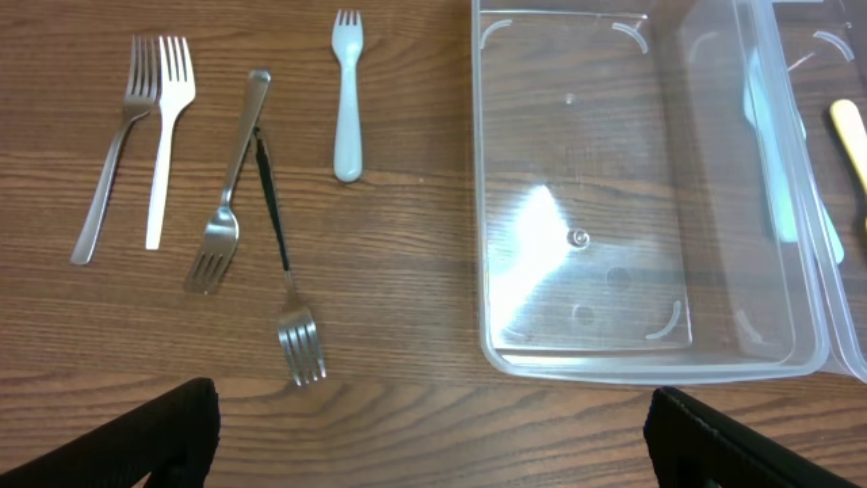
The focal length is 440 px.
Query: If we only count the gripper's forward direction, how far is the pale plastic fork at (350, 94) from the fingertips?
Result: 305 mm
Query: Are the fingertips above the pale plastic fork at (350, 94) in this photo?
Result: no
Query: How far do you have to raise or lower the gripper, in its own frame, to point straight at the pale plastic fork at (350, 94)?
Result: 25 mm up
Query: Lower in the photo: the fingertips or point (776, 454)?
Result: point (776, 454)
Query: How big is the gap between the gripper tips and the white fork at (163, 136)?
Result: 348 mm
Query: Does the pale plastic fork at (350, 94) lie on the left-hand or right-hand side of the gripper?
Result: left
